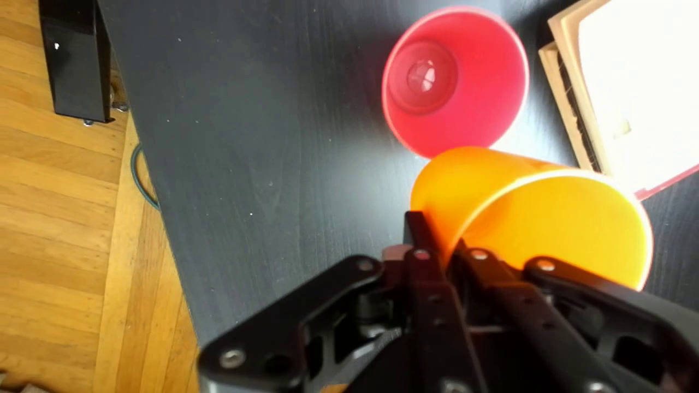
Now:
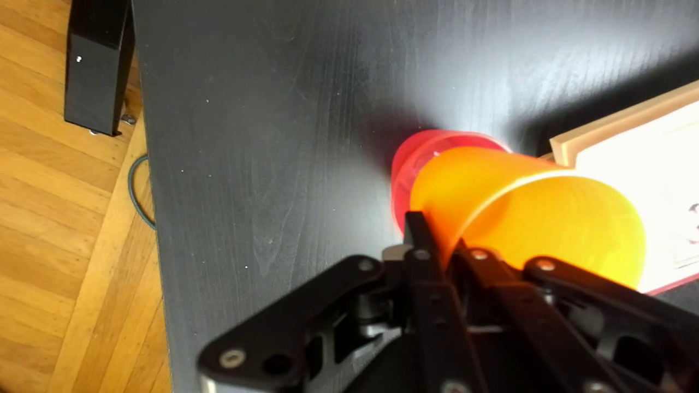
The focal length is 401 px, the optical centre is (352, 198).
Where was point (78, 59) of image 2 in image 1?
[56, 46]
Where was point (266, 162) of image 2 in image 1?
[252, 99]
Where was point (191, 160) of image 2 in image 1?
[175, 108]
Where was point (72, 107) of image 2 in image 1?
[60, 98]
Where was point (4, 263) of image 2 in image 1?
[28, 268]
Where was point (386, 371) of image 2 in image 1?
on the gripper
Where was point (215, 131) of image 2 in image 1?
[194, 73]
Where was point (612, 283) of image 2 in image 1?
on the gripper
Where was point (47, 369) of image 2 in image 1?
[88, 364]
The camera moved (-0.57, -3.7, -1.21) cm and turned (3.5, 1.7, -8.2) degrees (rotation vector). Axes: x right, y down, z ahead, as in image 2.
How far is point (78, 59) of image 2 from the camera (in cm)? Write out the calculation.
In image 1: (56, 46)
Lens distortion: small
With the camera's turn undone = (56, 46) rotated by (-3.5, -1.7, 8.2) degrees = (68, 29)
Shift in y = 29 - 59 = -30 px
Pixels from centre = 29 - 198 = -169 px
Depth = (focal length · move down - pixels from centre · move ahead) / shift = (401 · (-3.7) - (-169) · (-1.21)) / (-30) = (-1483.7 - 204.49) / (-30) = -1688.19 / (-30) = 56.3 cm
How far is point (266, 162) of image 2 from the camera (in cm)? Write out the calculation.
In image 1: (252, 99)
Lens distortion: small
With the camera's turn undone = (252, 99) rotated by (-3.5, -1.7, 8.2) degrees = (254, 110)
Shift in y = 110 - 162 = -52 px
Pixels from centre = 110 - 198 = -88 px
Depth = (focal length · move down - pixels from centre · move ahead) / shift = (401 · (-3.7) - (-88) · (-1.21)) / (-52) = (-1483.7 - 106.48) / (-52) = -1590.18 / (-52) = 30.6 cm
